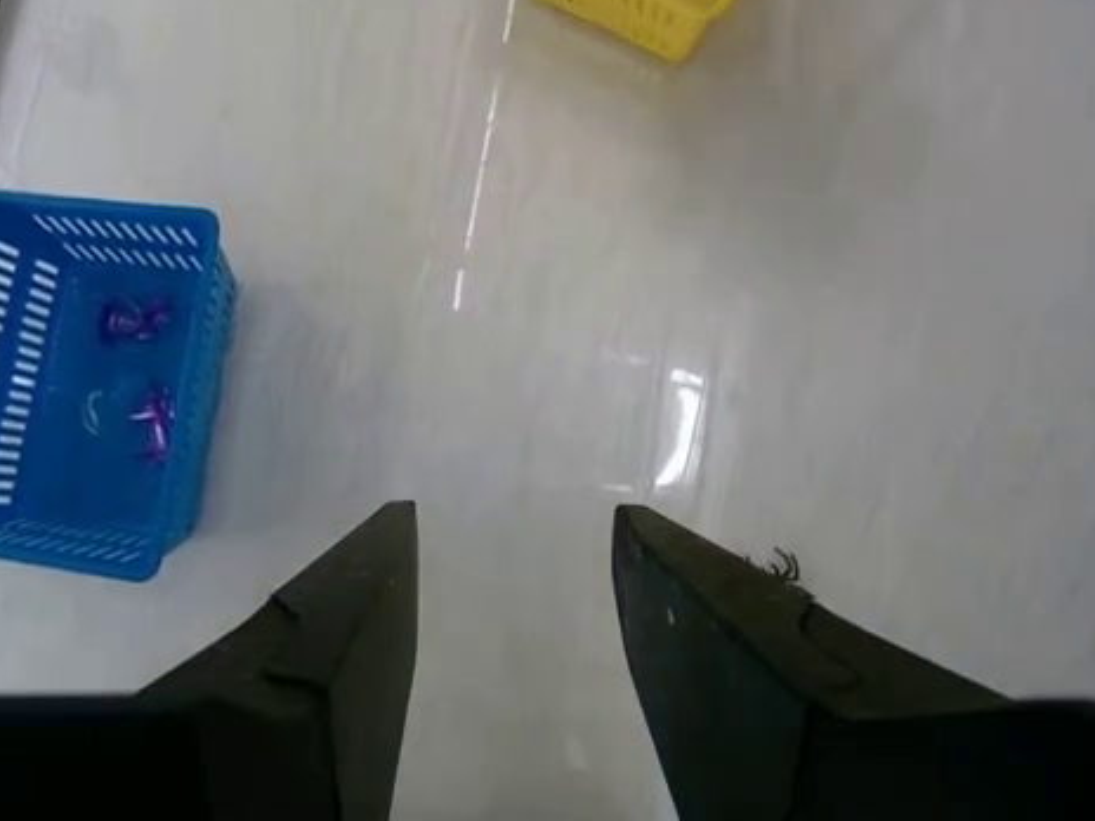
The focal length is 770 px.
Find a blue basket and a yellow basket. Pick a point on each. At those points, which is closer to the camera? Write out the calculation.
Blue basket: pixel (41, 489), depth ≈ 35.8 cm
Yellow basket: pixel (664, 17), depth ≈ 32.1 cm
Depths: 32.1 < 35.8
Answer: yellow basket
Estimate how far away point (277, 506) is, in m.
0.35
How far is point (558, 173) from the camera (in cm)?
35.9
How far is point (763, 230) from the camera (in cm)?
34.5
